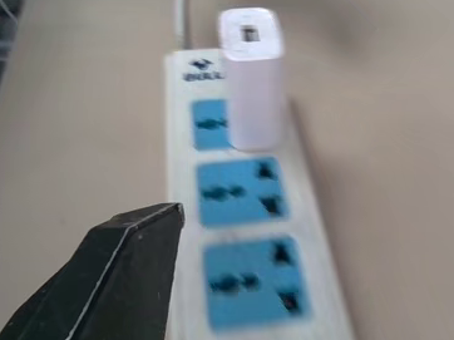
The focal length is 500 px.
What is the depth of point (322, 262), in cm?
17.5
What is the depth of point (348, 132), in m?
0.248
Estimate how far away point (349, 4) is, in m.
0.340
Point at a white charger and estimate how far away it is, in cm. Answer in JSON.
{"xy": [250, 33], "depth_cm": 19.2}
